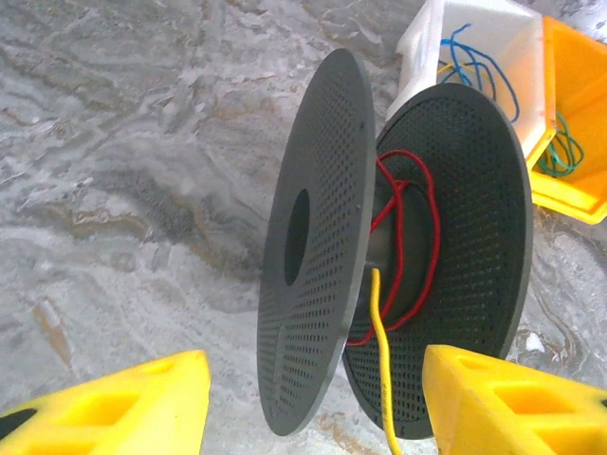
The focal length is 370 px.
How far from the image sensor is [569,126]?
43.7 centimetres

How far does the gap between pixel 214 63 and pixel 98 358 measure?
0.869 ft

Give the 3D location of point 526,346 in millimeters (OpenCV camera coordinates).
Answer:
(210, 113, 353)

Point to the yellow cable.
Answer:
(383, 361)

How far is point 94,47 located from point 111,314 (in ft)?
0.741

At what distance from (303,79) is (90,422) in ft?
1.149

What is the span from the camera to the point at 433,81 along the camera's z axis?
0.307m

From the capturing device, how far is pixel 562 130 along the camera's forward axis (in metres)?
0.394

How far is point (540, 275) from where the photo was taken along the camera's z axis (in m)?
0.381

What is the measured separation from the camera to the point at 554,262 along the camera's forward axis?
1.283ft

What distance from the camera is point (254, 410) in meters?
0.273

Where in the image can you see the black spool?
[408, 237]

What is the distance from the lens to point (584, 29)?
20.39 inches

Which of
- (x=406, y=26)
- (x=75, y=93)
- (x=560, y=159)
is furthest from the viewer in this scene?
(x=406, y=26)

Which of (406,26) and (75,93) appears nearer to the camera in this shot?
(75,93)

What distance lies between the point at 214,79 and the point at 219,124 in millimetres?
47

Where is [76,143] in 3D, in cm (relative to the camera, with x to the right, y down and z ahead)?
(-18.2, -6.6, 29.0)

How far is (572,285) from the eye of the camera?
15.32 inches

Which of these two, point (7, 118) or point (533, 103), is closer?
point (7, 118)
